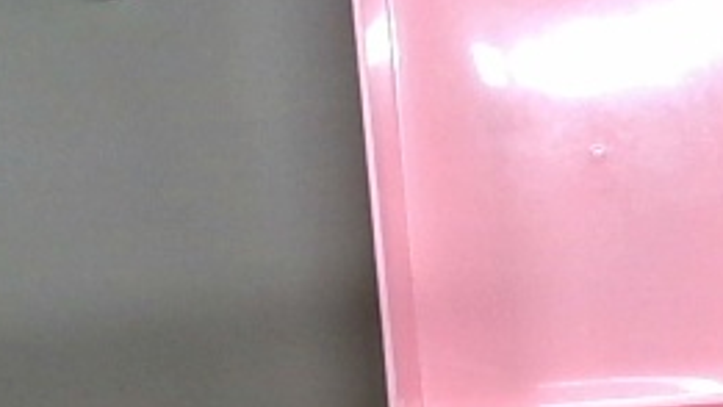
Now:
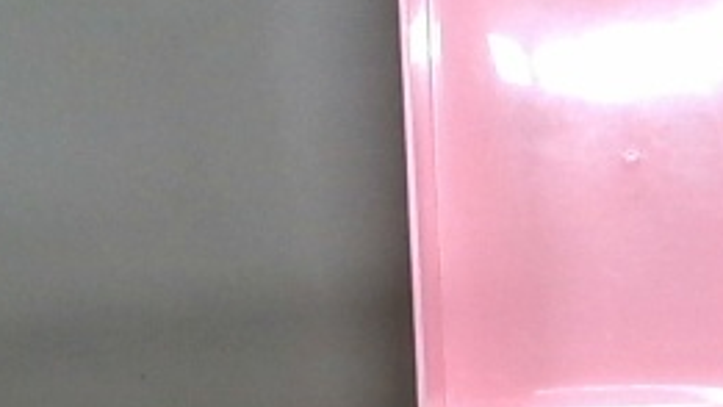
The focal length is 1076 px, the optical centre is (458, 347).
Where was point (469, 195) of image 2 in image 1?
[437, 195]
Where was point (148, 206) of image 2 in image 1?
[117, 218]
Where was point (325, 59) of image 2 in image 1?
[287, 64]
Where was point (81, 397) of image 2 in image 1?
out of view
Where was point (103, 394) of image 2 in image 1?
out of view
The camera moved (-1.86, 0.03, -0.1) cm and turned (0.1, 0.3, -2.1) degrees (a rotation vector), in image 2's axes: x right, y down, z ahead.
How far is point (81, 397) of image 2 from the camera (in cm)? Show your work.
In image 1: out of view, so can't triangulate
Depth ≈ 63.3 cm
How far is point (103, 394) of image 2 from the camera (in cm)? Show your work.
In image 1: out of view, so can't triangulate
Depth ≈ 63.2 cm
